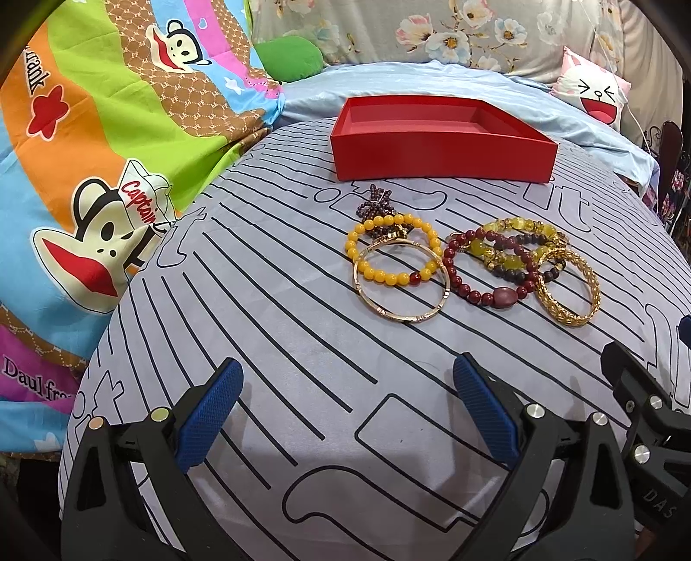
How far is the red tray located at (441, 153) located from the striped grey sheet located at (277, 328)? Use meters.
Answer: 0.210 m
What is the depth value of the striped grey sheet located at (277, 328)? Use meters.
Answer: 0.150 m
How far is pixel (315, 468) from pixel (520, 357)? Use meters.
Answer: 0.116 m
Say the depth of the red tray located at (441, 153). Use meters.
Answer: 0.221 m
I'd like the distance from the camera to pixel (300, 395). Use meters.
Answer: 0.121 m
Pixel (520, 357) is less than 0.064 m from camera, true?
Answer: no
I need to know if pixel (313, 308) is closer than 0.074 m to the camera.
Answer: no
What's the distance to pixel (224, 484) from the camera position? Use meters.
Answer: 0.089 m
